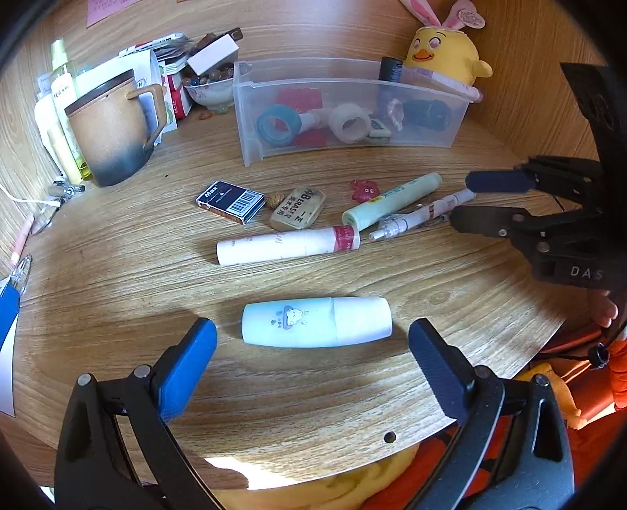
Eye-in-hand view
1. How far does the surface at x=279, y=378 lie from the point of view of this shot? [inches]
4.1
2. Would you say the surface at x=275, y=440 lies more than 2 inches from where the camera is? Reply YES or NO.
YES
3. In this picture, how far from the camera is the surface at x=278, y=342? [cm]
10.5
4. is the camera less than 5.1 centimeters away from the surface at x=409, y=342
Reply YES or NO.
NO
